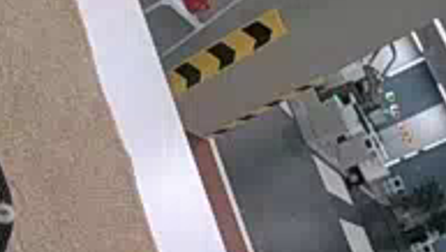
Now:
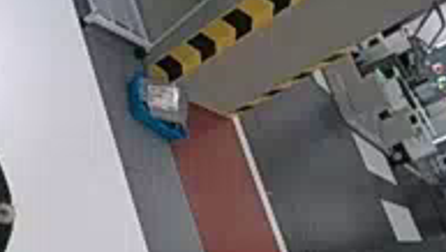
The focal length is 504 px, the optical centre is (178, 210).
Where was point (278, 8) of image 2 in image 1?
[259, 43]
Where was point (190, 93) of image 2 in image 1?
hidden
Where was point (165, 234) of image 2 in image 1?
hidden
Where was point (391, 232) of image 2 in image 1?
[349, 250]
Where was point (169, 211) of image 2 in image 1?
hidden
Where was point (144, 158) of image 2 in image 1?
hidden
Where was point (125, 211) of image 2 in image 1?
[212, 222]
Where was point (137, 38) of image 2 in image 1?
hidden
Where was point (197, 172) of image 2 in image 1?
hidden
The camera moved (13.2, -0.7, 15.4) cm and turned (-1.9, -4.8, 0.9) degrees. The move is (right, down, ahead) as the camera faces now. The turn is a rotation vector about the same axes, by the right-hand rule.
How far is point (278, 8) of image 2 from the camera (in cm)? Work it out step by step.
In image 1: (259, 43)
Lens distortion: small
Without the rotation = (259, 43) rotated by (1.9, 4.8, -0.9) degrees = (301, 20)
Parallax in x = 301 - 278 = 23 px
Pixels from centre = 301 - 178 = 123 px
Depth = (focal length * move right - pixels from centre * move ahead) / parallax = (504 * 13.2 - 123 * 15.4) / 23 = (6652.8 - 1894.2) / 23 = 4758.6 / 23 = 206.9 cm
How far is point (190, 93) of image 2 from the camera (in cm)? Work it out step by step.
In image 1: hidden, so can't triangulate
Estimated depth ≈ 257.0 cm
